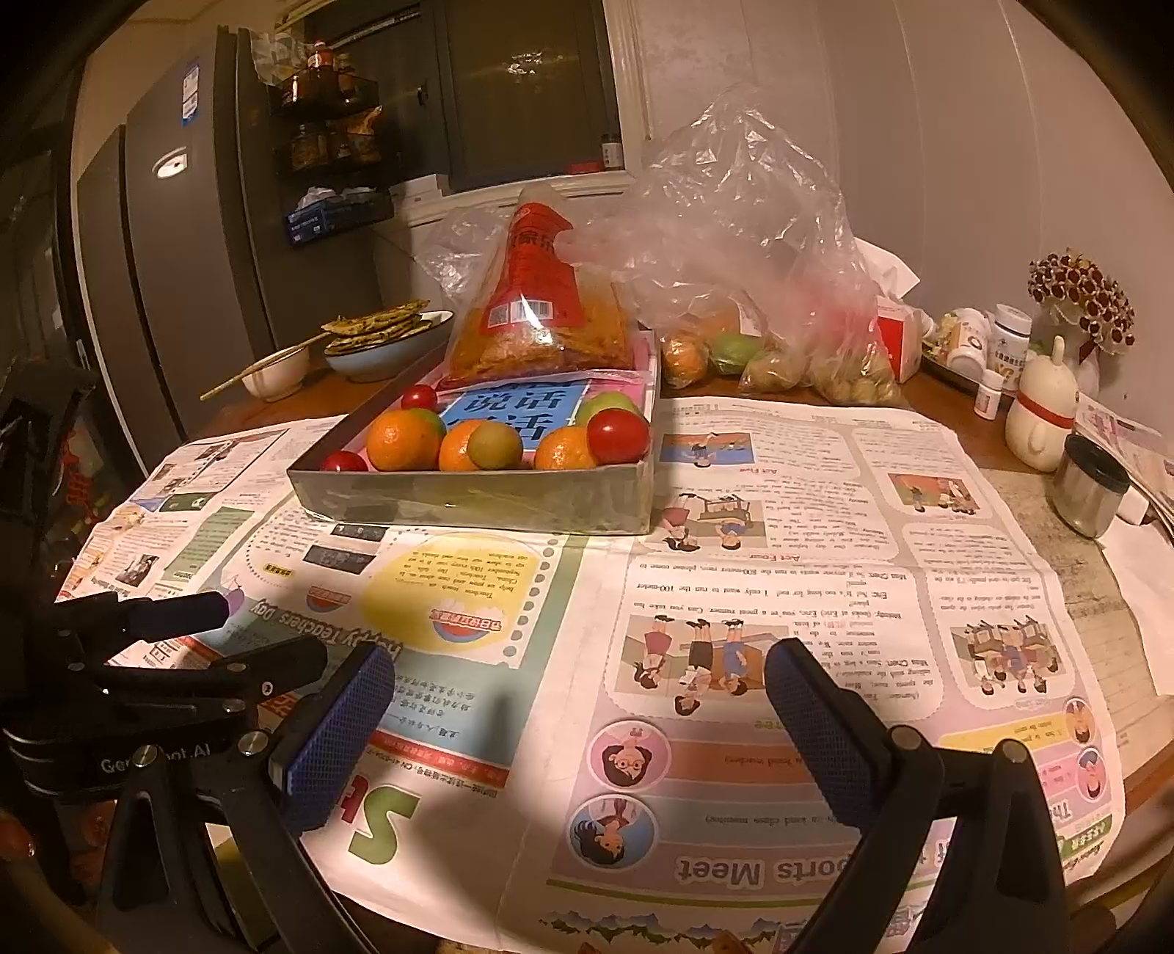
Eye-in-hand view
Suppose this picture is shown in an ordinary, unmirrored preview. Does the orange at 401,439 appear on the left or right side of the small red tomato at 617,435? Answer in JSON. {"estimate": "left"}
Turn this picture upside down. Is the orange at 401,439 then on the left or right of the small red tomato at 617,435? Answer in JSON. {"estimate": "right"}
